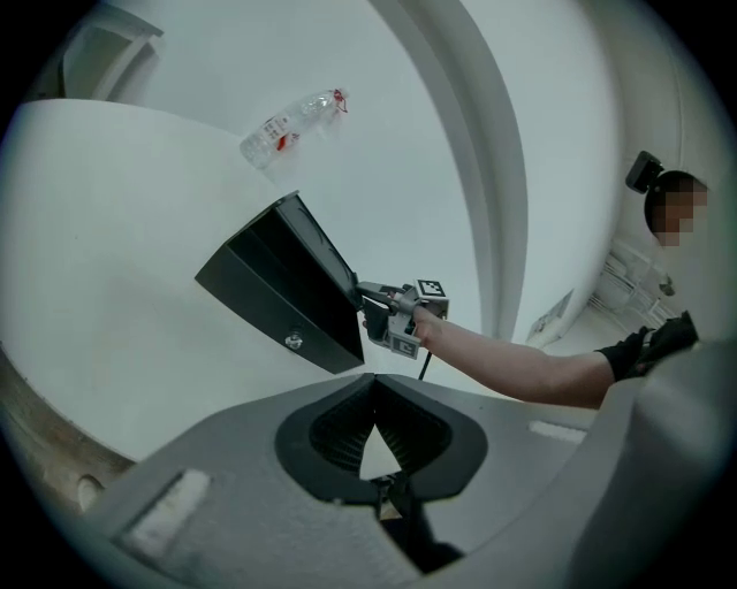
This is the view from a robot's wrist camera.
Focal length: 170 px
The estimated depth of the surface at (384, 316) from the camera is 35.8 centimeters.
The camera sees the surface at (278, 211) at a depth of 20.5 centimeters.
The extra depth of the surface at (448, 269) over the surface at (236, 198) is 48.8 centimeters.
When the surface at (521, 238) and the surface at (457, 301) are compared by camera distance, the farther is the surface at (457, 301).
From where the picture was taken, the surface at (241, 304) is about 15.2 centimeters away.
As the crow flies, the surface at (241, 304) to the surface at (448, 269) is 75.8 centimeters.
